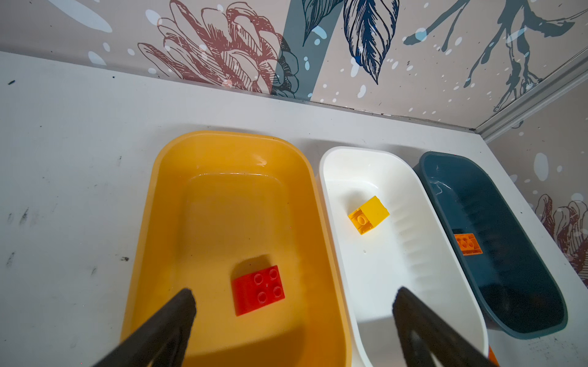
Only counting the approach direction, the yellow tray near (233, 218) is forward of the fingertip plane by 14.1 cm.
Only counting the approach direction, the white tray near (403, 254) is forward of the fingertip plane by 16.0 cm.
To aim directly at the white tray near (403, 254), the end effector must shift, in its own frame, down.
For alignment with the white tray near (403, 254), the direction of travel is right.
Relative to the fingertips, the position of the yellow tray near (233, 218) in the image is higher.
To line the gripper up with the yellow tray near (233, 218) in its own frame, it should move 7.1 cm left and 6.5 cm down.
